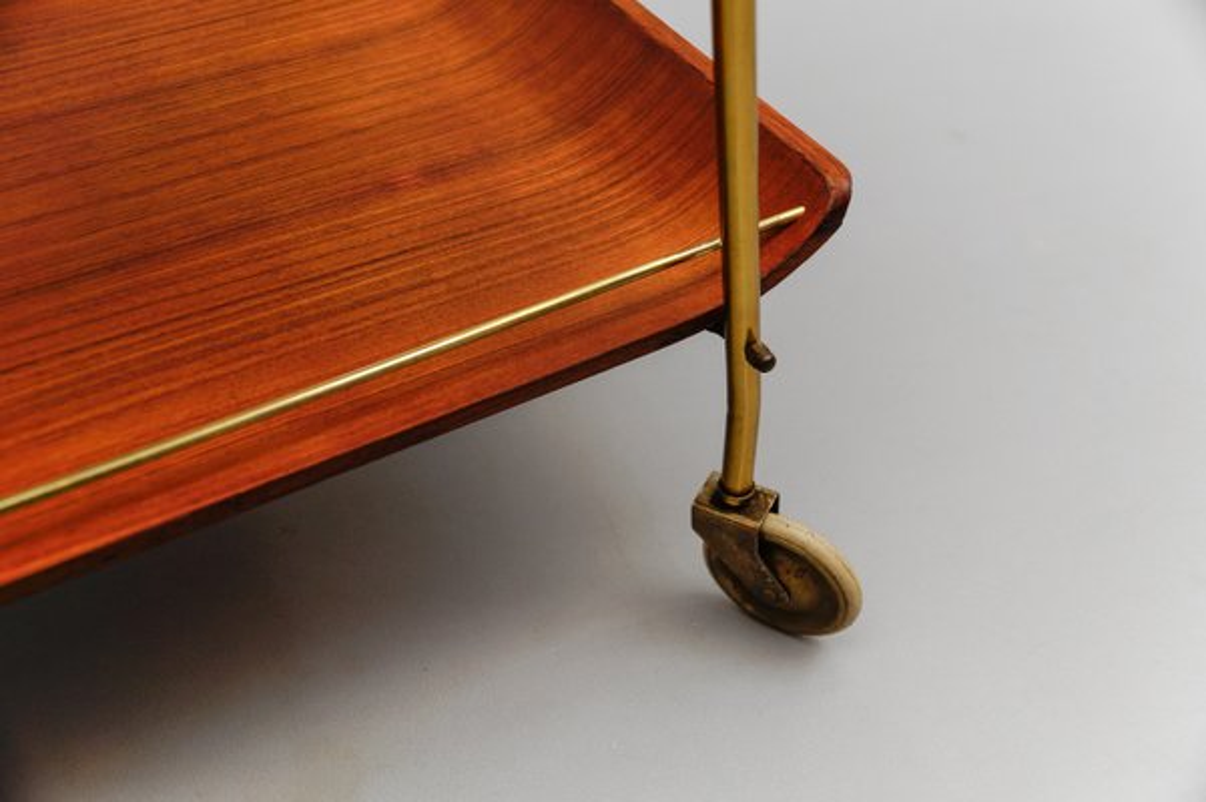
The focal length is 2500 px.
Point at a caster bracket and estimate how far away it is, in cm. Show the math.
Location: (739, 536)
Opposite edges: (709, 478), (779, 606)
Size in the image = √((779 - 709)² + (606 - 478)²) = 146 px
Real size ≈ 4.9 cm
Distance = focal length × real size / size in the image = 2500 × 4.9 / 146 = 83.9 cm
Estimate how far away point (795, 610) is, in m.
0.855
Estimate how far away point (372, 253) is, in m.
0.851
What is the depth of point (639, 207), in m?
0.870
